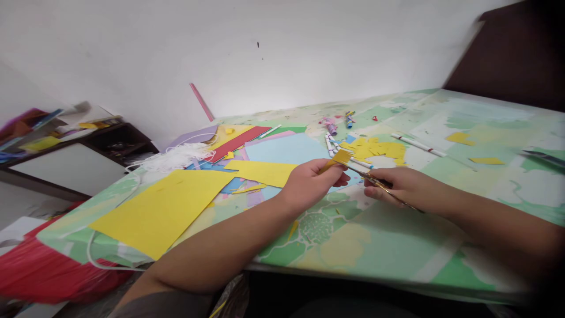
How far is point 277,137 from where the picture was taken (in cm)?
49.1

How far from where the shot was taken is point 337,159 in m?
0.178

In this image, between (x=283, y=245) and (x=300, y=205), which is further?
(x=283, y=245)

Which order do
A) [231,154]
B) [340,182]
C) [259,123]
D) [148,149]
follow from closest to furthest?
[340,182], [231,154], [259,123], [148,149]

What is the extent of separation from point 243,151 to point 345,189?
12.60 inches

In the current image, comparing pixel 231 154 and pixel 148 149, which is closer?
pixel 231 154

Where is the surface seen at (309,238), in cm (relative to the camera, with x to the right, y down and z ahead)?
(3.6, 15.2, 20.2)

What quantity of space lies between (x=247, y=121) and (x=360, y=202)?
678 mm

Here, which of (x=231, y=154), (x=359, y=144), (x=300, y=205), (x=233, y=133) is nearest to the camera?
(x=300, y=205)

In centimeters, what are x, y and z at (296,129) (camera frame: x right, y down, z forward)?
(4.5, -15.4, 52.4)

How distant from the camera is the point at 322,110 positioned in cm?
68.3

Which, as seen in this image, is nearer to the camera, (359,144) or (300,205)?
(300,205)

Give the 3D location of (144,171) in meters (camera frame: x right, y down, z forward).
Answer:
(-0.464, 0.049, 0.459)

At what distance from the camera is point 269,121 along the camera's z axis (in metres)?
0.667

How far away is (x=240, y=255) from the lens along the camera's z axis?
16.4 cm

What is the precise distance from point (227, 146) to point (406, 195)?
0.492 metres

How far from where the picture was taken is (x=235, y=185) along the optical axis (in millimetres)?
322

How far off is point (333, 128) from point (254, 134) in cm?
29.4

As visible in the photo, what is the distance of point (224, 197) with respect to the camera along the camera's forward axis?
0.301m

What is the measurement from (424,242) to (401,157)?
0.703 feet

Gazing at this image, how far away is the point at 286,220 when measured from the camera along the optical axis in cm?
16.9

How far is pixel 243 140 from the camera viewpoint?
1.682 feet

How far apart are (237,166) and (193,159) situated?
16.9cm
